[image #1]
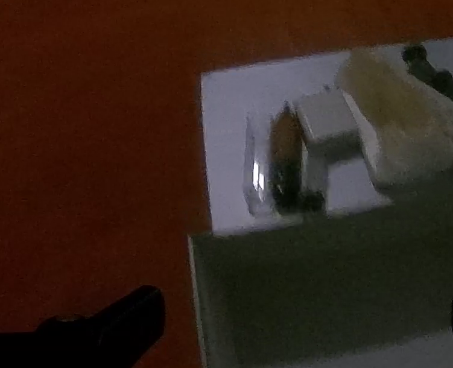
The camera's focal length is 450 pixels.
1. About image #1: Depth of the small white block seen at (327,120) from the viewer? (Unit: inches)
about 18.3 inches
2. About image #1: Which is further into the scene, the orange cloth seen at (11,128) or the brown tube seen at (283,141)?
the orange cloth
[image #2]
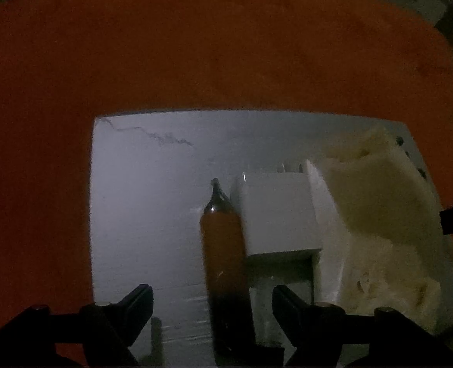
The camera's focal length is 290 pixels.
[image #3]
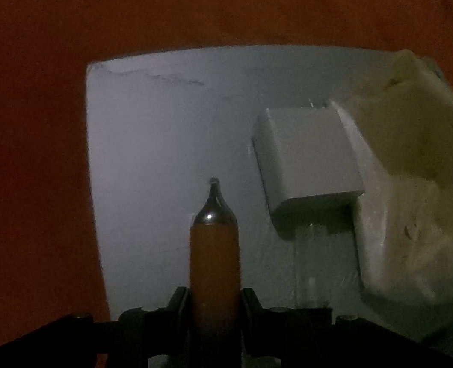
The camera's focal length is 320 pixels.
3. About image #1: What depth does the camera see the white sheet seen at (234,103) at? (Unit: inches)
about 21.9 inches
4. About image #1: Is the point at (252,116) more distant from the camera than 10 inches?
yes
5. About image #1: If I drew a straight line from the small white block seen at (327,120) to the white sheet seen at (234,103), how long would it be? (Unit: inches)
about 5.4 inches
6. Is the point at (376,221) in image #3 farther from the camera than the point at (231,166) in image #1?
no
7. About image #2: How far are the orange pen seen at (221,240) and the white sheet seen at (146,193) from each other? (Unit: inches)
about 2.6 inches
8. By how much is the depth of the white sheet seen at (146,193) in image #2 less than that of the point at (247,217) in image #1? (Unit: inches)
11.0 inches
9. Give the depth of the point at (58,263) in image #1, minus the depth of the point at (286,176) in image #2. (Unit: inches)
11.8 inches
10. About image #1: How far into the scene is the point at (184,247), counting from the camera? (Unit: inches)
about 18.9 inches
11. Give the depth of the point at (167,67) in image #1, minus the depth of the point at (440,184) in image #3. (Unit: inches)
18.1 inches
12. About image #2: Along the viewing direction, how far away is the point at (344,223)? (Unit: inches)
about 7.5 inches
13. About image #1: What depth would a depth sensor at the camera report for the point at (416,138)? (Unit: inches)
about 16.6 inches
